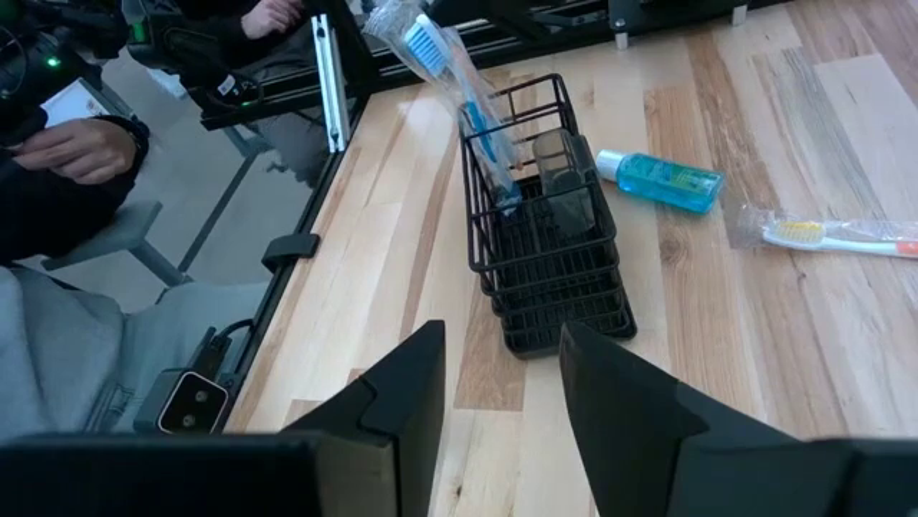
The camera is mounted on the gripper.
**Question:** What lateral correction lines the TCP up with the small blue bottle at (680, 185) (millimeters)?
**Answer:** 145 mm right

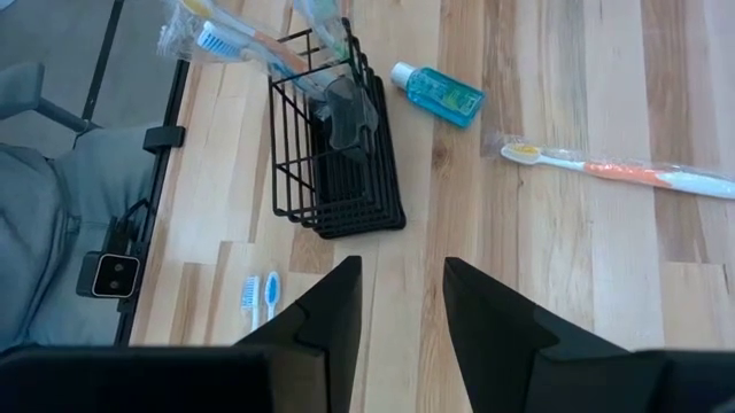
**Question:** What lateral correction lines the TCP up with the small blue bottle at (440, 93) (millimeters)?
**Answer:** 55 mm right

